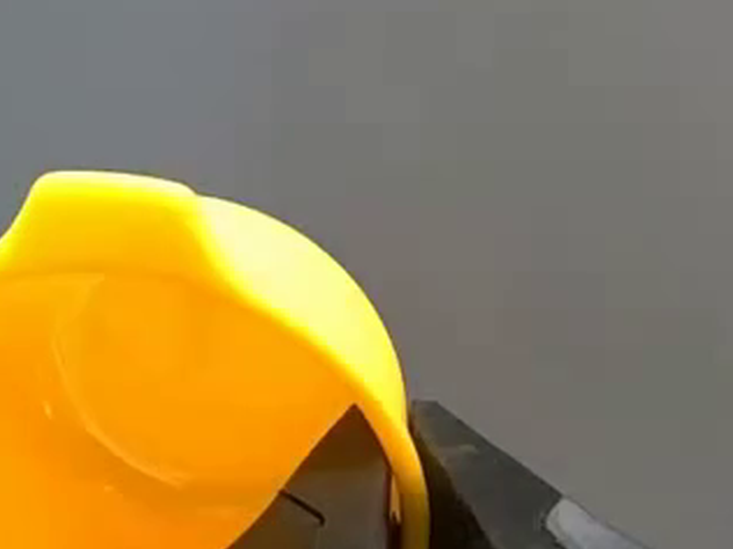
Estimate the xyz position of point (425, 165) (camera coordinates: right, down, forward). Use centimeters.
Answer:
(1.4, -2.5, 18.0)

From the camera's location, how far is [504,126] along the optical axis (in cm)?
17.6

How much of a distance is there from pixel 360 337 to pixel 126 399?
0.142 feet

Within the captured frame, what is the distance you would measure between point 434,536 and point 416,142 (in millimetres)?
114

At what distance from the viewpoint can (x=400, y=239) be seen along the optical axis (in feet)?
0.592

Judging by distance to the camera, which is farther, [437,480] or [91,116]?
[91,116]

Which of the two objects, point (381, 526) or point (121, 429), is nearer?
point (381, 526)

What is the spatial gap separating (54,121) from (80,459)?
0.118 metres

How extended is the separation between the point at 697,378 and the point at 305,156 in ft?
0.339

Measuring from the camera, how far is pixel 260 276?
0.272 ft

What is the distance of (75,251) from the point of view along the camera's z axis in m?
0.079

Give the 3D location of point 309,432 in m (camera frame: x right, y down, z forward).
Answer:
(-0.009, 0.024, 0.113)

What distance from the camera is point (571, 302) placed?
0.172m

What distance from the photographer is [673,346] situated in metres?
0.168

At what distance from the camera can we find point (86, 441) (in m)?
0.114

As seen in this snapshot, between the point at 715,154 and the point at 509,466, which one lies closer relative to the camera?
the point at 509,466

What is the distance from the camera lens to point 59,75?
0.200 m

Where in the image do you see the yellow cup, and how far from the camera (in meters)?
[117, 401], 0.114 meters
